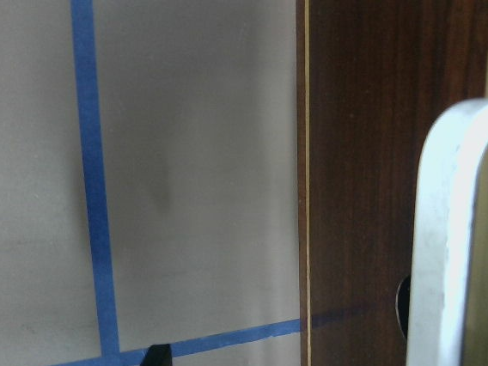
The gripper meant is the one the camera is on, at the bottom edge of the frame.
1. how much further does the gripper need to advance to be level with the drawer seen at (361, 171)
0.040 m.
